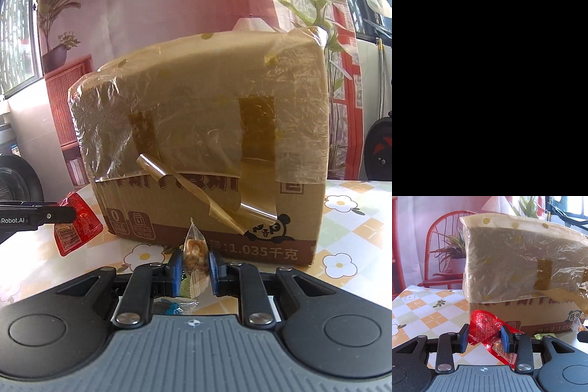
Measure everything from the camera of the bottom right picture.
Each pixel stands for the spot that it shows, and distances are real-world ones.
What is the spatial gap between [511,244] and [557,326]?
208mm

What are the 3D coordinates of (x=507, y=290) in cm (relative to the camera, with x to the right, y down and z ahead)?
(2.8, -0.5, 21.4)

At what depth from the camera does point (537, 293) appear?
0.220 metres

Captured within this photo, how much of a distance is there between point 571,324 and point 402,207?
2.354 ft

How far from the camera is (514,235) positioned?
0.580ft

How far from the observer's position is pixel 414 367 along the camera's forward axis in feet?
0.176

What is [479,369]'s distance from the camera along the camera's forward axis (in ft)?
0.198

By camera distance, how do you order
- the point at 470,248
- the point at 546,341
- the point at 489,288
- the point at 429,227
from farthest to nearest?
the point at 429,227 > the point at 489,288 > the point at 470,248 > the point at 546,341

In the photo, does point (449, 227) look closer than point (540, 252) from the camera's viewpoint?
No

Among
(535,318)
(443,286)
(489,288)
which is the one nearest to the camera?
(489,288)

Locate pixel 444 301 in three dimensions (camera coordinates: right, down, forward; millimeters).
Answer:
(-138, 22, 399)

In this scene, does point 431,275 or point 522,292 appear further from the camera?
point 431,275

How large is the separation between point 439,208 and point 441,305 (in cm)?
45.0

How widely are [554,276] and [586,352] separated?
0.627ft

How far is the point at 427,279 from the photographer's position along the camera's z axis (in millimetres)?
620

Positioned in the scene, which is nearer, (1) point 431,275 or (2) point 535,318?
(2) point 535,318

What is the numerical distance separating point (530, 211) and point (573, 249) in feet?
2.686

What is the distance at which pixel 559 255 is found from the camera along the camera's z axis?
19.5 centimetres

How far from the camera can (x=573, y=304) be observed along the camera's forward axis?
251 millimetres

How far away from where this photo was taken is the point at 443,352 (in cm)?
7.4

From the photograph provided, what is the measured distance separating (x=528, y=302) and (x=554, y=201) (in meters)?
1.794

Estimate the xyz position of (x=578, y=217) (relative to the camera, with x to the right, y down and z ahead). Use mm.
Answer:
(1020, -864, 1117)

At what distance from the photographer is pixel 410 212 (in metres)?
0.429
